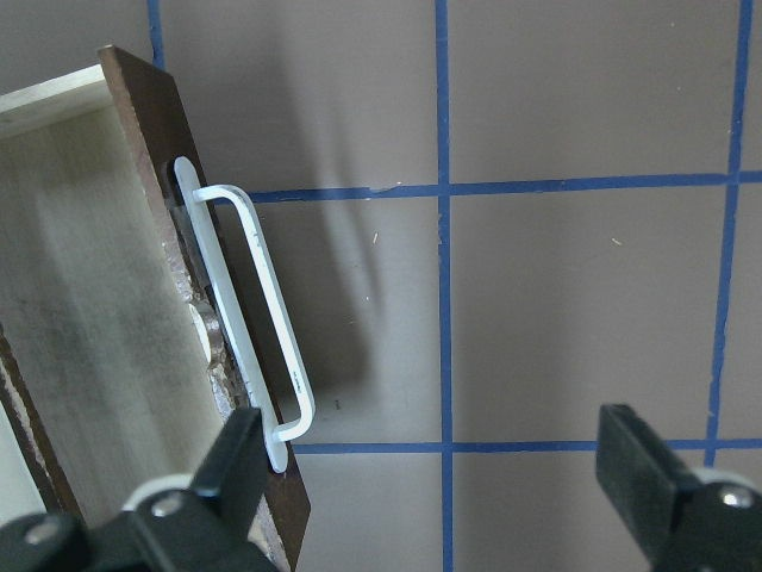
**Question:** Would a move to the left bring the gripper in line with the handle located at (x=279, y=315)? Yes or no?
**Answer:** yes

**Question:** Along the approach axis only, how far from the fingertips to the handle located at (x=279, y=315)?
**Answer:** Roughly 7.0 in ahead of the tips.

